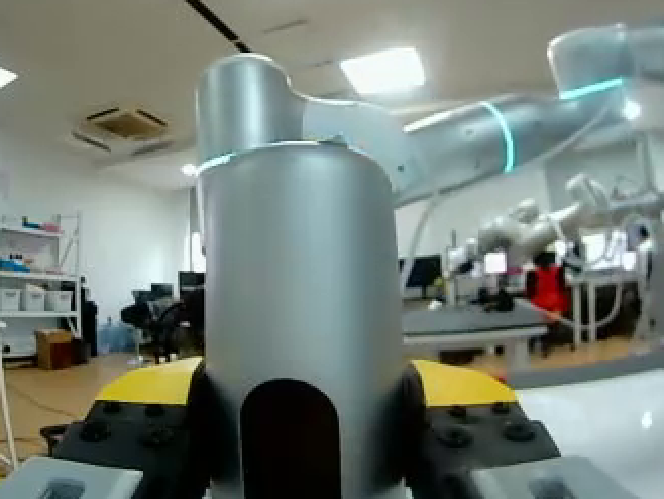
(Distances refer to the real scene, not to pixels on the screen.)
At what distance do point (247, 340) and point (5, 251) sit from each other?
515.7 cm

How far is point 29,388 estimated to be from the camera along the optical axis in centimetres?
273.9

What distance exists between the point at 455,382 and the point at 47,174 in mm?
5481

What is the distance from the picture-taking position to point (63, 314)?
13.261 ft

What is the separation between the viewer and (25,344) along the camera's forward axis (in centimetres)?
375.8

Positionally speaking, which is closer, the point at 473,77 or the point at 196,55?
the point at 196,55

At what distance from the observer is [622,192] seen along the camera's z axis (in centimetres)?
171.5

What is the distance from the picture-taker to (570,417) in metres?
0.460

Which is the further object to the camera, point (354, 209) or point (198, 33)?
point (198, 33)

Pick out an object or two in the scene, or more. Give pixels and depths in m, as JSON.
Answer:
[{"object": "probe", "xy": [301, 287], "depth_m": 0.086}]

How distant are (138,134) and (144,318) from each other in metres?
2.118

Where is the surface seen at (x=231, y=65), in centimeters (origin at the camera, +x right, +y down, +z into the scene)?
(-9.7, -17.4, 37.3)

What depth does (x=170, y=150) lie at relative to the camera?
4.675 meters

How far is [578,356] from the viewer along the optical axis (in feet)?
11.511

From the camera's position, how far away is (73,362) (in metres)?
3.883

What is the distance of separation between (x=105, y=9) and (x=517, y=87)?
3.597 metres

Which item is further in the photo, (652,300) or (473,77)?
(473,77)

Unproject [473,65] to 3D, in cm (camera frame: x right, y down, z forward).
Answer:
(121.0, -150.3, 321.3)
